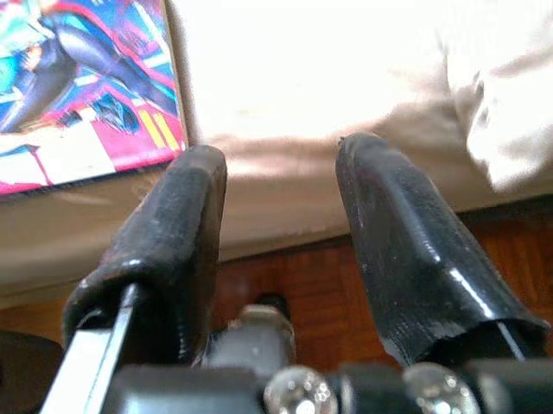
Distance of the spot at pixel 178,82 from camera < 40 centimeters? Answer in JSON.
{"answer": true}
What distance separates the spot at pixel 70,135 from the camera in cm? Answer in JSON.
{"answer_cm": 23.9}
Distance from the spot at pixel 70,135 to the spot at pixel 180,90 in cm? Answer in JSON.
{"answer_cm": 8.2}
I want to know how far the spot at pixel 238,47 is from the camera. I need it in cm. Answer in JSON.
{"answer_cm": 24.5}
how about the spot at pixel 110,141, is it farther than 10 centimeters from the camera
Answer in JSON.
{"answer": true}
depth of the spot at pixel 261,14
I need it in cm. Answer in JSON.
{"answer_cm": 24.8}
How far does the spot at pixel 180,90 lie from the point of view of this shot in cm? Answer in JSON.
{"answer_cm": 24.3}
